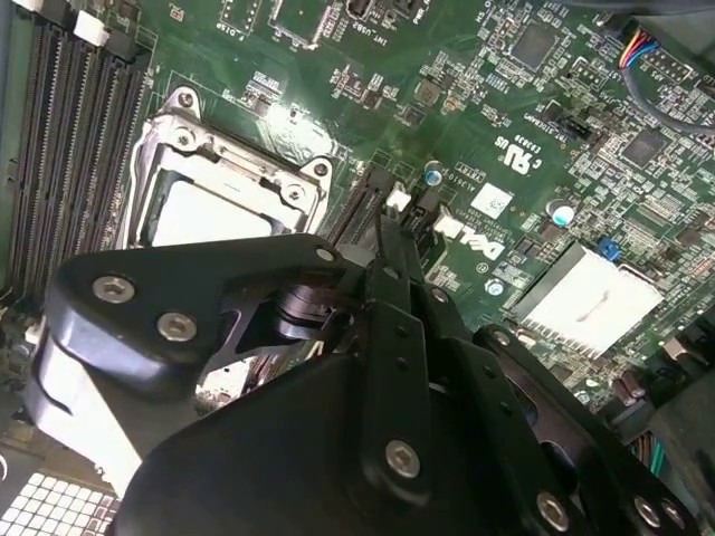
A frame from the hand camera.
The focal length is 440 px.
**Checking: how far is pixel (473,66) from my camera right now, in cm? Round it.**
15 cm

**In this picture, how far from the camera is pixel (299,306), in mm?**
114 mm

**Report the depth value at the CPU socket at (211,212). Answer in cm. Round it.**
18 cm

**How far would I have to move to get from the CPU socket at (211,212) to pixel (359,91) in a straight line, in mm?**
76 mm

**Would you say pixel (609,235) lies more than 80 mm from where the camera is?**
yes

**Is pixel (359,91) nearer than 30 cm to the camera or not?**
yes

